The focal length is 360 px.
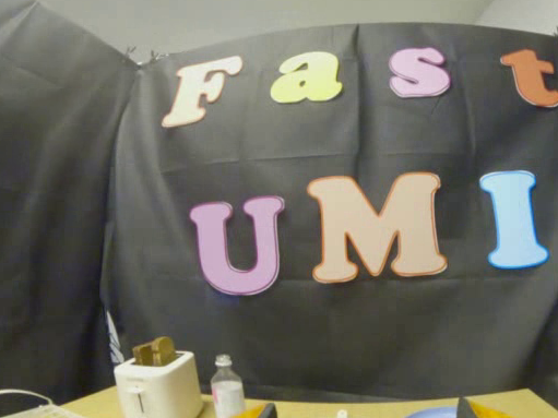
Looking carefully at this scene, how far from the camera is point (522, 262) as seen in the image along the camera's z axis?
0.764m

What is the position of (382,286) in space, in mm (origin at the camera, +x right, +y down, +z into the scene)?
(276, 237, 909)

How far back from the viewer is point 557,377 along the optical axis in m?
0.612

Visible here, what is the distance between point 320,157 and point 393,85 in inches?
14.85

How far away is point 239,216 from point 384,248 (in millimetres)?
452

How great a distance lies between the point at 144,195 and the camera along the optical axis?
1193 mm

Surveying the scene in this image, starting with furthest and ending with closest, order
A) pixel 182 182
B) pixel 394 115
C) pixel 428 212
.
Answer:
pixel 182 182 > pixel 394 115 > pixel 428 212

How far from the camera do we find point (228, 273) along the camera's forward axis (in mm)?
1069

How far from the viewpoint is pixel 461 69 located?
1.011m

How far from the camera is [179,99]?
50.86 inches

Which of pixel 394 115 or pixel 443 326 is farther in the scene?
pixel 394 115

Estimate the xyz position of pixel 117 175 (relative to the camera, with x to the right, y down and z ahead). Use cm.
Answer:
(-59.3, -16.0, 120.6)

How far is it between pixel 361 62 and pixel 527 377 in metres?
1.249

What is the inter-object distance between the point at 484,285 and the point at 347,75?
0.885 m

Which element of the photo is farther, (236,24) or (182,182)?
(236,24)

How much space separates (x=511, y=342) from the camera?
0.704 meters

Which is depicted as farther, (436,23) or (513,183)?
(436,23)

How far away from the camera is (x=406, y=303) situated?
0.872 metres

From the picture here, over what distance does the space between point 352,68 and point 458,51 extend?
0.380 meters

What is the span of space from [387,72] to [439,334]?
96.8 centimetres

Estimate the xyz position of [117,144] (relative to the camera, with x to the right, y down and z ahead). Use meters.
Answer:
(-0.621, -0.296, 1.242)

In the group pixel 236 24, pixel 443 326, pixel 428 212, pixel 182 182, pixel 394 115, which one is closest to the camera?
pixel 443 326

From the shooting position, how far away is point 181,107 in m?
1.277
